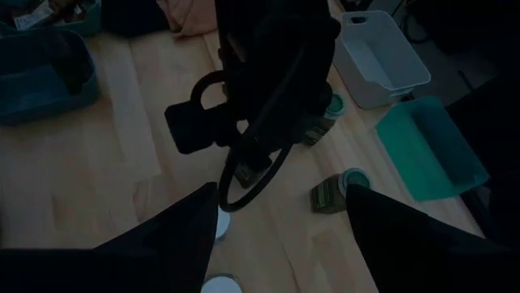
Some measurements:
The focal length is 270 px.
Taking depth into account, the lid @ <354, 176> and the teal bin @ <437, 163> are 30 cm apart.
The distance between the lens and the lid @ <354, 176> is 35 cm.
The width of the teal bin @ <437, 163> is 14 cm.
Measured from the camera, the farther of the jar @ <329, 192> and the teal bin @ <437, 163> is the teal bin.
